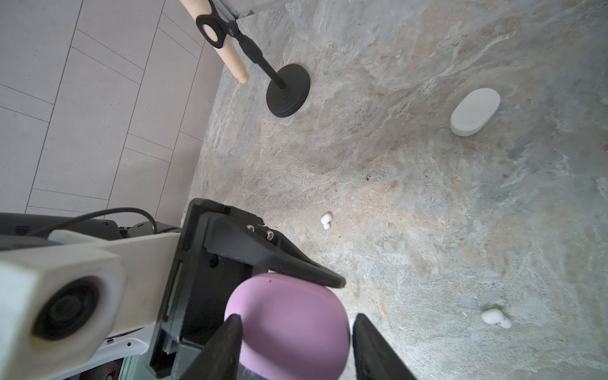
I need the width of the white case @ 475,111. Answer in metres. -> 0.043 metres
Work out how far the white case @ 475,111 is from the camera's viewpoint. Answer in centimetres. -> 29.6 centimetres
